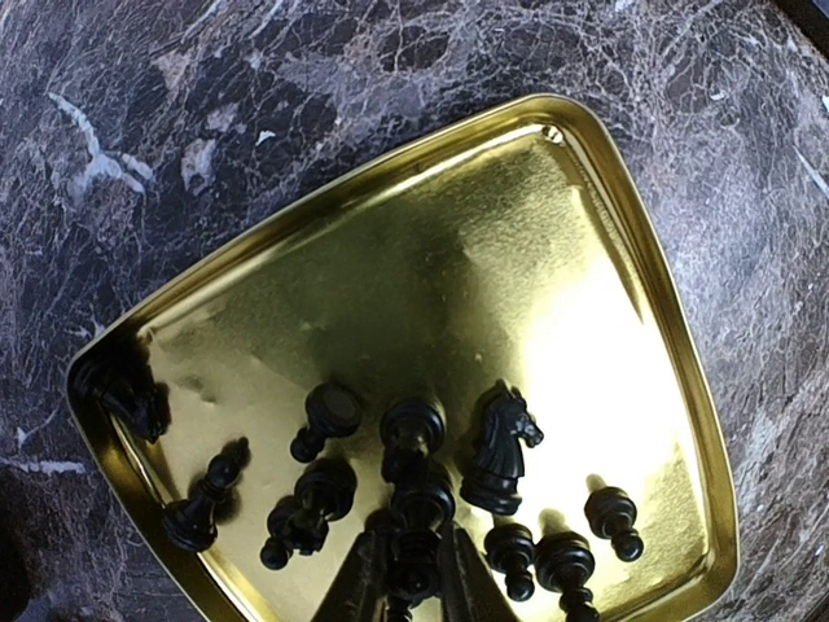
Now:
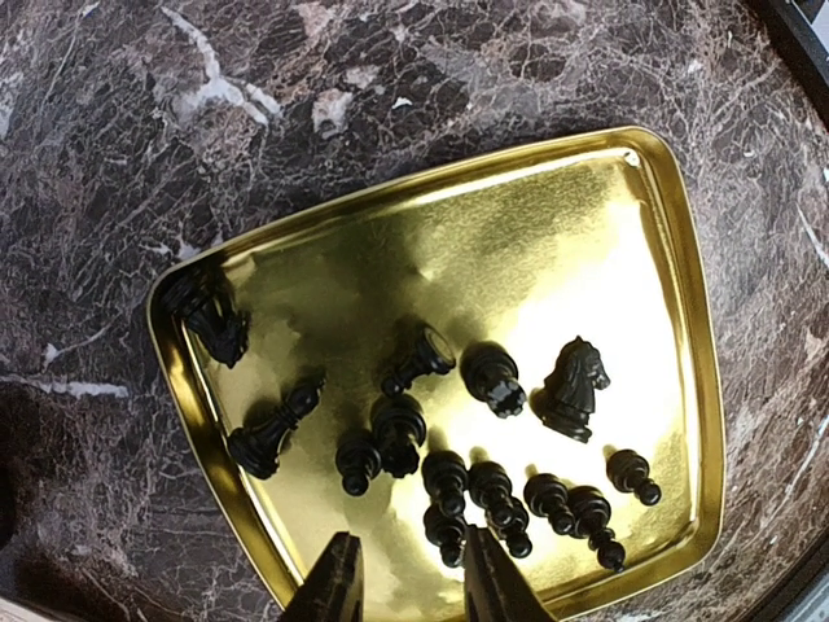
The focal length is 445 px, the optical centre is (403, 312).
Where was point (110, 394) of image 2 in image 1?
[72, 471]
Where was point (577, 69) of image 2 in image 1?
[464, 42]
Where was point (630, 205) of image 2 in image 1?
[561, 193]
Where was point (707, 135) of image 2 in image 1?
[656, 83]
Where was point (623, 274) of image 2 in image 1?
[565, 283]
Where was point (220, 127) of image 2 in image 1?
[107, 204]
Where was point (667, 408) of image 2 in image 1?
[653, 436]
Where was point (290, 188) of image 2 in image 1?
[173, 254]
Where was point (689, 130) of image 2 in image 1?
[629, 82]
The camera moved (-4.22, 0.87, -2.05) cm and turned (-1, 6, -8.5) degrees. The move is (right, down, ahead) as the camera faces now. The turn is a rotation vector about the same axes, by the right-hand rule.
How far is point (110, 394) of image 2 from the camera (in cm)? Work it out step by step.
Match in image 1: (72, 471)
Lens distortion: too large to triangulate
Depth ≈ 14.2 cm
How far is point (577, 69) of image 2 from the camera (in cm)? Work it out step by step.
Match in image 1: (464, 42)
Lens distortion: too large to triangulate
Depth ≈ 12.7 cm
